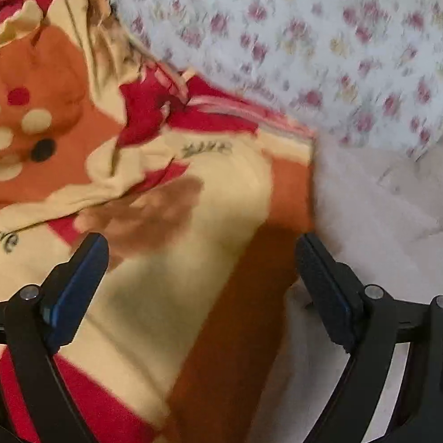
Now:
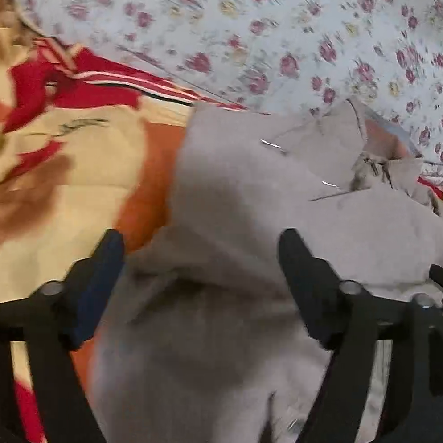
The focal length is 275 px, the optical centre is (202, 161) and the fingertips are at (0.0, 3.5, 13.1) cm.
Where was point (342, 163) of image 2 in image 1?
[439, 201]
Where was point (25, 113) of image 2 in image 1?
[140, 131]
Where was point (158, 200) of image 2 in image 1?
[287, 230]
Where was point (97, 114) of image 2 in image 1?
[218, 141]
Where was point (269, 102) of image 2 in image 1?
[374, 140]
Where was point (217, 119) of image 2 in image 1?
[337, 154]
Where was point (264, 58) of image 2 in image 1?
[370, 98]
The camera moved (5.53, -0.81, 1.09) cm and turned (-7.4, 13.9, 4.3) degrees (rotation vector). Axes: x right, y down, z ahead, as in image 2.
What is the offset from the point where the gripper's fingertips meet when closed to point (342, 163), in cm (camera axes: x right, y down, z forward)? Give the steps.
Match in image 1: (439, 201)
Lens distortion: too large to triangulate
Estimated depth ≈ 30.0 cm
Right of the camera ≈ 16.9 cm
Down from the camera ≈ 0.2 cm
Offset = (right, down, depth) - fingertips = (16.9, 0.2, 30.0) - (0.0, 3.5, 13.1) = (16.9, -3.3, 16.9) cm
Would closing now pinch that exact spot? no
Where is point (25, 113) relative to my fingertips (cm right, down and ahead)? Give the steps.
Match in image 1: (140, 131)
Lens distortion: too large to triangulate
Estimated depth ≈ 25.5 cm
Right of the camera ≈ -19.5 cm
Down from the camera ≈ -5.2 cm
Offset = (right, down, depth) - fingertips = (-19.5, -5.2, 25.5) - (0.0, 3.5, 13.1) = (-19.5, -8.7, 12.4) cm
Would closing now pinch that exact spot? no
